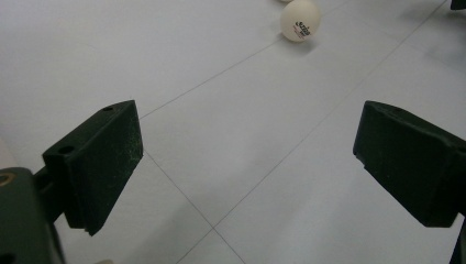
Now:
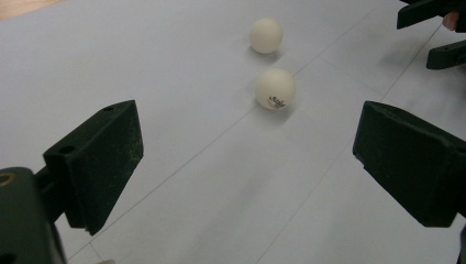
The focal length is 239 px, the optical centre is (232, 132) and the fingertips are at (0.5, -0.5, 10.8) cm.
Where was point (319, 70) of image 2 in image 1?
[339, 19]
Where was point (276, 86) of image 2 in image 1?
[303, 13]
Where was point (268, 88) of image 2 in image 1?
[295, 15]
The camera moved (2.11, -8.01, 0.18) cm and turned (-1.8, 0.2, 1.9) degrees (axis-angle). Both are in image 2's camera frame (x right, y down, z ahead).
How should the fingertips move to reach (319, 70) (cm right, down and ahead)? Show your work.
In image 1: (339, 19)
Lens distortion: small
Corrected for the turn = (339, 19) rotated by (1.8, -0.2, -1.9) degrees = (336, 6)
Shift in y = 6 - 70 = -64 px
Pixels from centre = 6 - 132 = -126 px
Depth = (focal length * move down - pixels from centre * move ahead) / shift = (239 * (-8.01) - (-126) * 0.18) / (-64) = (-1914.39 - (-22.68)) / (-64) = -1891.71 / (-64) = 29.6 cm
Right of the camera = (x - centre x) * depth / focal length = (319 - 232) * 29.6 / 239 = 10.8 cm
Down from the camera = (y - centre y) * depth / focal length = (70 - 132) * 29.6 / 239 = -7.7 cm
Offset = (right, down, depth) - fingertips = (10.8, -7.7, 29.6) - (0.5, -0.5, 10.8) = (10.3, -7.2, 18.8) cm
Would closing now pinch that exact spot? no
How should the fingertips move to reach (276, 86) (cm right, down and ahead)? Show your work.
In image 1: (303, 13)
Lens distortion: small
Corrected for the turn = (303, 13) rotated by (1.8, -0.2, -1.9) degrees = (299, 1)
Shift in y = 1 - 86 = -85 px
Pixels from centre = 1 - 132 = -131 px
Depth = (focal length * move down - pixels from centre * move ahead) / shift = (239 * (-8.01) - (-131) * 0.18) / (-85) = (-1914.39 - (-23.58)) / (-85) = -1890.81 / (-85) = 22.2 cm
Right of the camera = (x - centre x) * depth / focal length = (276 - 232) * 22.2 / 239 = 4.1 cm
Down from the camera = (y - centre y) * depth / focal length = (86 - 132) * 22.2 / 239 = -4.3 cm
Offset = (right, down, depth) - fingertips = (4.1, -4.3, 22.2) - (0.5, -0.5, 10.8) = (3.6, -3.8, 11.4) cm
Would closing now pinch that exact spot? no
